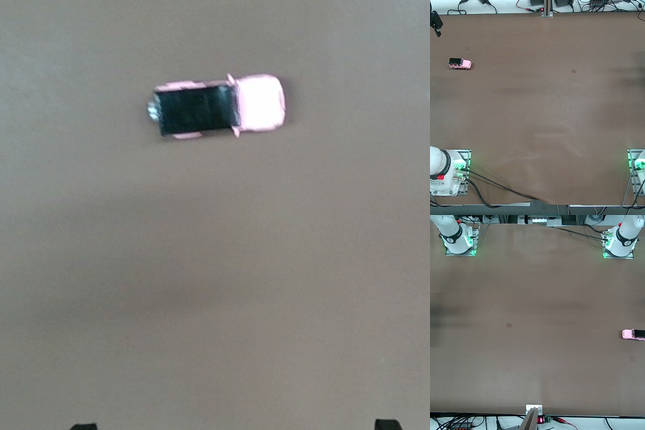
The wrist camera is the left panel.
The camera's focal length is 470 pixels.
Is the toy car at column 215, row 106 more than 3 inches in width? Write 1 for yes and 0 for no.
0
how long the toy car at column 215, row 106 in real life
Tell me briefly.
About 5.4 inches.
